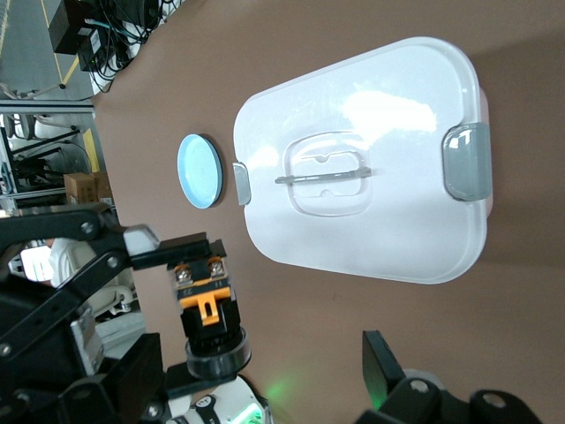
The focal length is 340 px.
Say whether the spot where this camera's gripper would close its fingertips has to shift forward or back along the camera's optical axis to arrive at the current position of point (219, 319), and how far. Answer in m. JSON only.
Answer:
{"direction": "forward", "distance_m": 0.081}

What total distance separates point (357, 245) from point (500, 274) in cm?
19.7

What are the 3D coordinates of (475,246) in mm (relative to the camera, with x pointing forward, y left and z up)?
(307, -173, -30)

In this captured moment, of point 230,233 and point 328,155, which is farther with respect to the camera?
point 230,233

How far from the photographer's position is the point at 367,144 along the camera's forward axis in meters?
0.363

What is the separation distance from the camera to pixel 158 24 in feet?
2.896

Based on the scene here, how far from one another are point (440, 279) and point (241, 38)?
1.938 feet

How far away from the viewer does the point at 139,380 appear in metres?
0.127

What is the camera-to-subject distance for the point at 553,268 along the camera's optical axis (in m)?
0.392

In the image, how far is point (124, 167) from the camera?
1225mm

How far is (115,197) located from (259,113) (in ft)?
3.586

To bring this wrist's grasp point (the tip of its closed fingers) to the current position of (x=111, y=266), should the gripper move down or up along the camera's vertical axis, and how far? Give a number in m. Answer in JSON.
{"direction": "up", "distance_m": 0.020}

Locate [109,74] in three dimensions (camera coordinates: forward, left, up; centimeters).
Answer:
(114.5, 59.0, 46.9)

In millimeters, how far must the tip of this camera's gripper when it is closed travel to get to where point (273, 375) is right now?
745

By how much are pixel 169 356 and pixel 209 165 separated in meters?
0.833

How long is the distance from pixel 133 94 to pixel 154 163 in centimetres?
22.9

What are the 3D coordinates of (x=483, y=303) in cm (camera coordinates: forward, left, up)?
(45.4, -26.6, -12.0)

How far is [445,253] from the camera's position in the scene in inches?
12.76

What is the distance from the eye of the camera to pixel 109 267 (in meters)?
0.252

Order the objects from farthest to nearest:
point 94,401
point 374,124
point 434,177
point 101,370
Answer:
point 374,124, point 434,177, point 101,370, point 94,401

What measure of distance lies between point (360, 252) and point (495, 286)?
0.195 m

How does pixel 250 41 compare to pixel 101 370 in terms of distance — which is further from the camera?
pixel 250 41

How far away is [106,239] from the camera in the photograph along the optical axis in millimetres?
256

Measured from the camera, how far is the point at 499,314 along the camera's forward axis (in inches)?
17.41

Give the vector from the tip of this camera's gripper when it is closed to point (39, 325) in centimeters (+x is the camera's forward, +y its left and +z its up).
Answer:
(7.1, 15.9, -1.8)

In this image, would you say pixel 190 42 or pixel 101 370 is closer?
pixel 101 370

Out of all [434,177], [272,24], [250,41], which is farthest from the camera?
[250,41]
